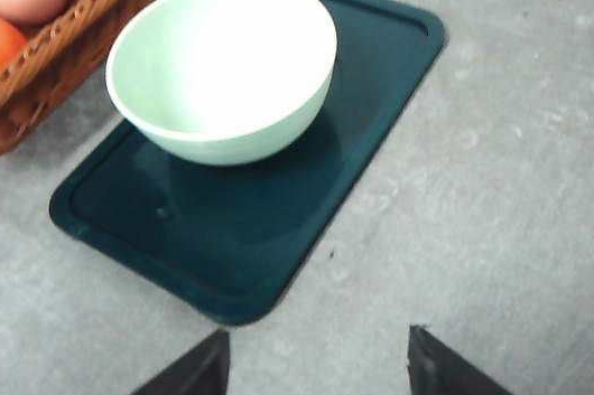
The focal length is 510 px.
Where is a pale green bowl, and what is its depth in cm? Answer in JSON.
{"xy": [222, 66], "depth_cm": 34.9}
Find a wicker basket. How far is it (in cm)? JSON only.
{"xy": [95, 21], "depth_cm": 34.7}
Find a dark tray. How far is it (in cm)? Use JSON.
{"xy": [250, 235], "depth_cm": 29.8}
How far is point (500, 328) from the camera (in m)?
0.264
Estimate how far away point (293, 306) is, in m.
0.279
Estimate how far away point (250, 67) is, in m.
0.349
